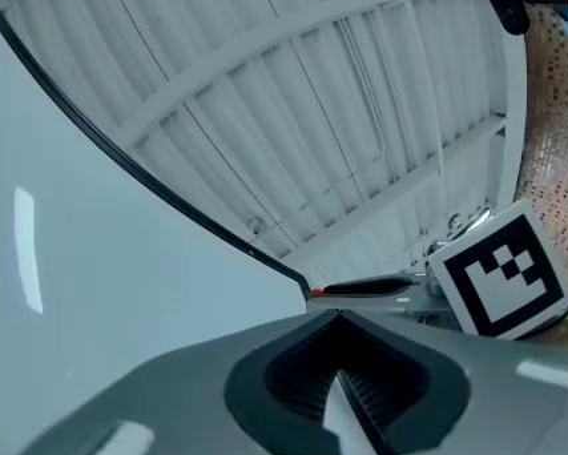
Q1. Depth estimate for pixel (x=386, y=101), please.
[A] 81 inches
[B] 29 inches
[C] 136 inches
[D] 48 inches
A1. [D] 48 inches

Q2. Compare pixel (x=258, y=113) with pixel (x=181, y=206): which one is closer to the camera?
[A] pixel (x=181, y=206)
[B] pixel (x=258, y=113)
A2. [A] pixel (x=181, y=206)

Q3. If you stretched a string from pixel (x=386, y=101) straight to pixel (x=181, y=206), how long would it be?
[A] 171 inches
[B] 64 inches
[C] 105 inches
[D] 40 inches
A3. [B] 64 inches

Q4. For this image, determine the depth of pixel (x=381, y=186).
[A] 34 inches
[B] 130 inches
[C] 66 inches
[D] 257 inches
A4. [C] 66 inches

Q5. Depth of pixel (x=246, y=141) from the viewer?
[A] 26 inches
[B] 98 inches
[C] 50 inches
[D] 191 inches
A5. [C] 50 inches

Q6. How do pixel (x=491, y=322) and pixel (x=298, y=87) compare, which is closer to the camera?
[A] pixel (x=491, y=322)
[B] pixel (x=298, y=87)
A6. [A] pixel (x=491, y=322)

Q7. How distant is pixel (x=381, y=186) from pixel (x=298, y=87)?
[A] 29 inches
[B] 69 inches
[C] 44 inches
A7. [C] 44 inches

